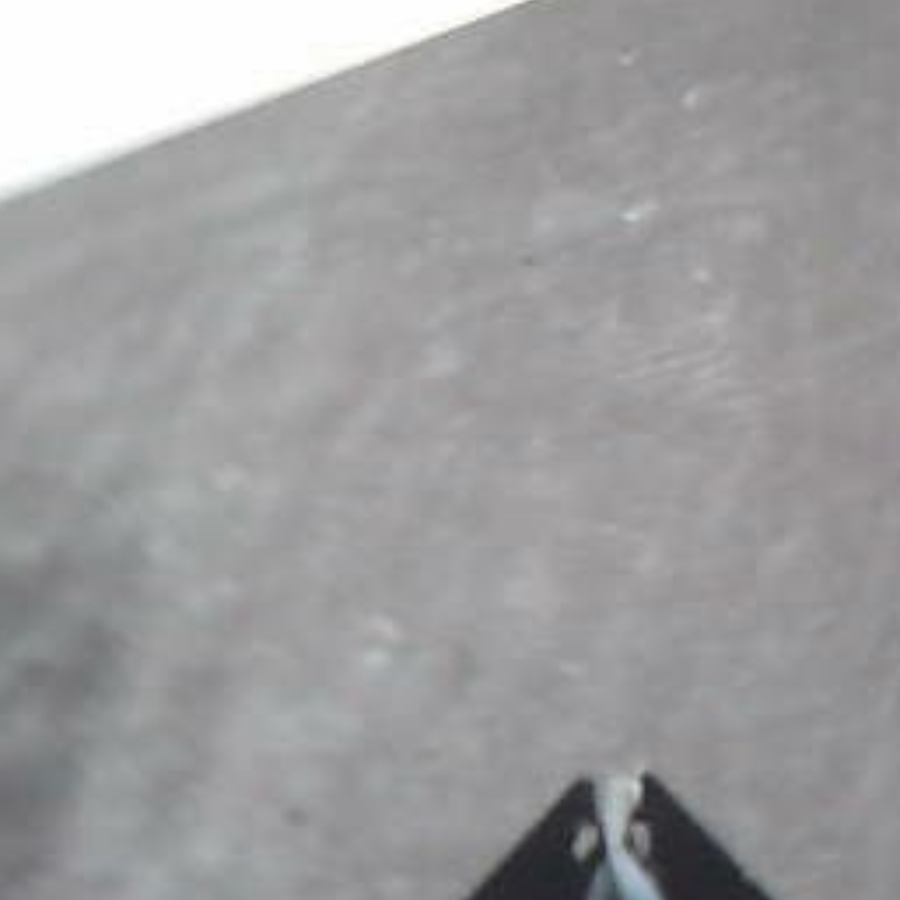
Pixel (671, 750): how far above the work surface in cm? 0.0 cm
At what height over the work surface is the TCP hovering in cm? 11.6 cm
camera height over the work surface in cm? 20.8 cm
